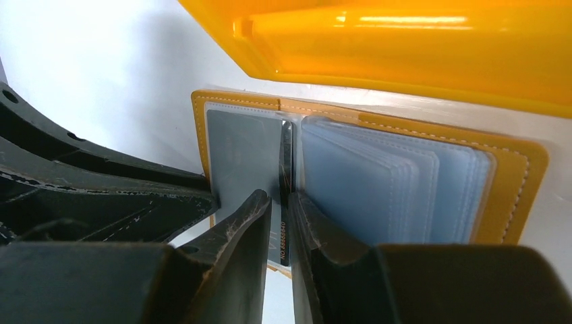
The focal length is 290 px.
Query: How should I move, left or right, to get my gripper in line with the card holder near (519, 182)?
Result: It's right for the card holder near (519, 182).
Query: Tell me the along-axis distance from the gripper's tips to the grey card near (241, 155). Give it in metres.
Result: 0.023 metres from the fingertips.
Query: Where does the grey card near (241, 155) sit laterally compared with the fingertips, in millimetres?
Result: Roughly 21 millimetres to the left for the grey card near (241, 155).
